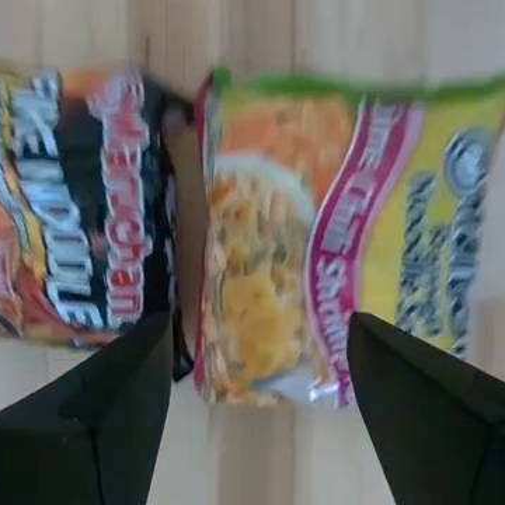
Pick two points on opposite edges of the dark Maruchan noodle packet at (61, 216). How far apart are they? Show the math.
Actual size ≈ 10.5 cm
Edges: (61, 70), (61, 344)
Size in pixels = 344 − 70 = 274 px
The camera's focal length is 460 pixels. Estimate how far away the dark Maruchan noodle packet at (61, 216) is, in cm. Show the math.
Depth = focal length × actual size ÷ size in pixels = 460 × 10.5 ÷ 274 = 17.6 cm
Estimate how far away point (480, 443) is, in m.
0.060
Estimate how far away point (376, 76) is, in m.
0.192
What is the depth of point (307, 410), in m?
0.205
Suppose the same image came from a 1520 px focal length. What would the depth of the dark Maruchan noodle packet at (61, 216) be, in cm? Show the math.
Depth = focal length × actual size ÷ size in pixels = 1520 × 10.5 ÷ 274 = 58.2 cm
